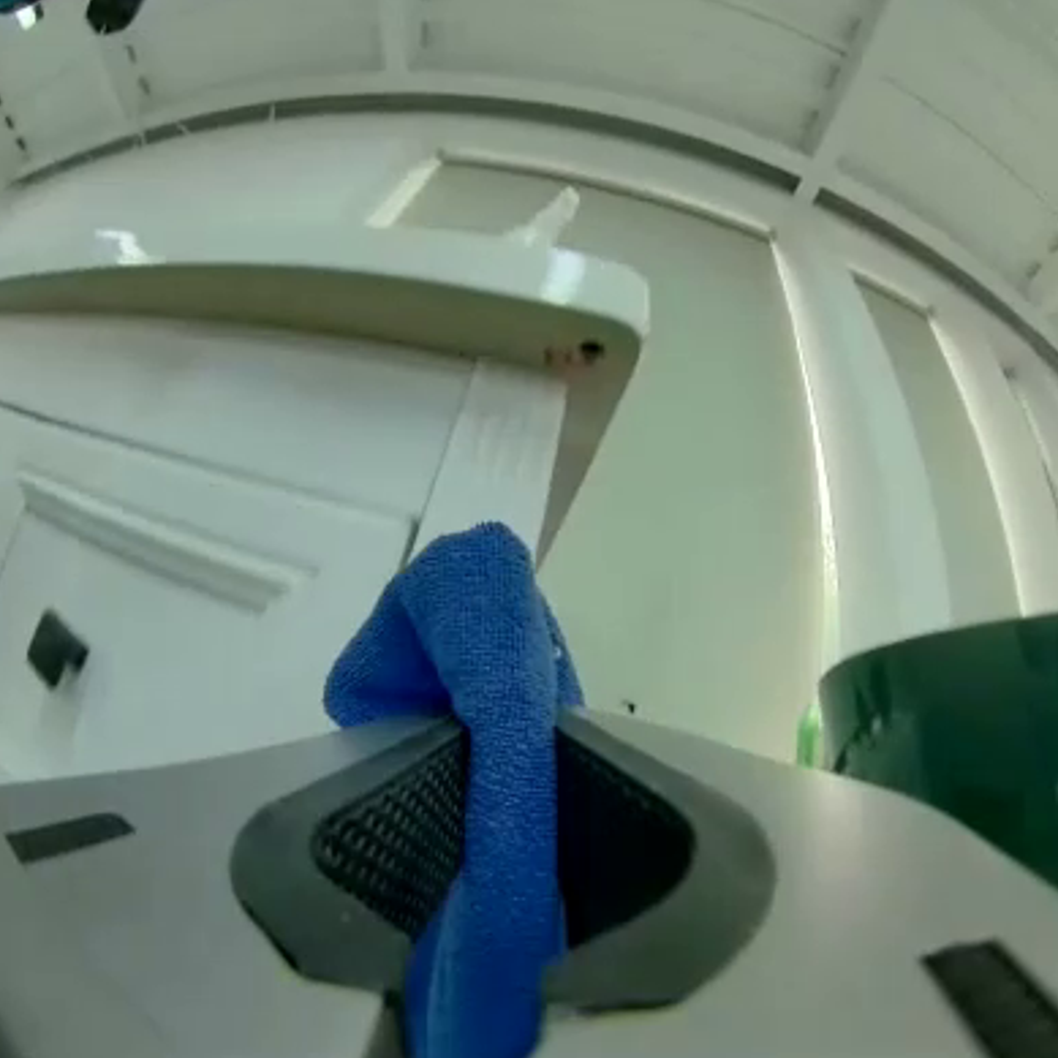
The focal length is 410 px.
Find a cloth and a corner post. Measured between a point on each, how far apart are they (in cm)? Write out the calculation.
Cloth: pixel (461, 632), depth ≈ 9.3 cm
Corner post: pixel (504, 458), depth ≈ 19.0 cm
Offset across the image ≈ 5.1 cm
Depth offset = 19.0 - 9.3 = 9.7 cm
Straight-line distance = √(offset across the image² + depth offset²) = √(5.1² + 9.7²) = 11.0 cm
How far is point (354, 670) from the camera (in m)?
0.106
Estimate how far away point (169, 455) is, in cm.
17.7
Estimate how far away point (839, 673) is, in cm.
42.0
